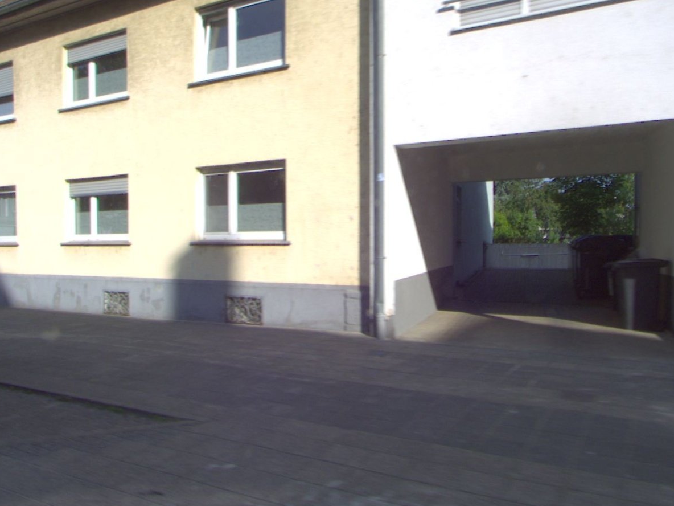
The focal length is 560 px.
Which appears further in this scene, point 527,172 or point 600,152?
point 527,172

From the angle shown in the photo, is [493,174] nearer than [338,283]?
No

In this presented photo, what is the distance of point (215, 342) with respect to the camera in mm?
7993

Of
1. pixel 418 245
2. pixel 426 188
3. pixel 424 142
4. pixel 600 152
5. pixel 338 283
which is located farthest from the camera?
pixel 600 152

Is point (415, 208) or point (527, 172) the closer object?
point (415, 208)

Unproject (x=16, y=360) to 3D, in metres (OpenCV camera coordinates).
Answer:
(-4.01, 1.29, 6.94)

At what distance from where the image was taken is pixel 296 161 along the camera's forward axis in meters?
8.94

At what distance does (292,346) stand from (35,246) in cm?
798

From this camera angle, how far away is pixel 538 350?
23.0ft

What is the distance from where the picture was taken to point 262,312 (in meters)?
9.28

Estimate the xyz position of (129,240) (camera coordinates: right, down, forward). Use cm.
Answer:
(-409, -24, 1095)

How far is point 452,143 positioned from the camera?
761 centimetres

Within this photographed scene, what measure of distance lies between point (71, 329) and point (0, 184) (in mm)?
5810

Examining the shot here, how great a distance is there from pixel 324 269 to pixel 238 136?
8.92 feet

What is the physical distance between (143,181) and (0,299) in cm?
544

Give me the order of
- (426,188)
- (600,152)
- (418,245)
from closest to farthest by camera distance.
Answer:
(418,245) < (426,188) < (600,152)

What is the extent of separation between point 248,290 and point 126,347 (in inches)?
94.3

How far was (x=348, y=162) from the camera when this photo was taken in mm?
8487

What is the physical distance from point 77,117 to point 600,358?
10.6 meters

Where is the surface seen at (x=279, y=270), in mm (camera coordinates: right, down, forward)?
(-937, 271, 9163)

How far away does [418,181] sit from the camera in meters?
9.38

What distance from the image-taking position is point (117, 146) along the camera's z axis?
36.2 ft

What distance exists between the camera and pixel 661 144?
9459mm
